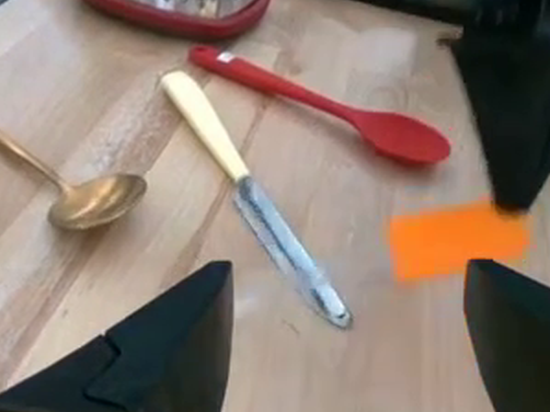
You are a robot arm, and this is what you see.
The distance from the camera to point (376, 15) is 540 mm.
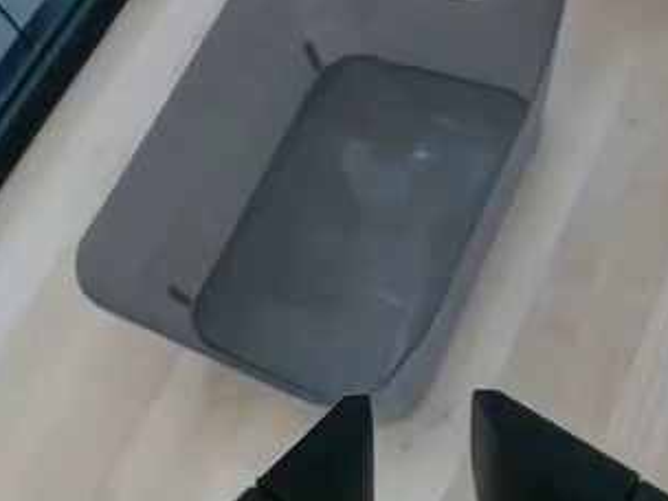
The distance from the camera to point (273, 291) is 340 mm.
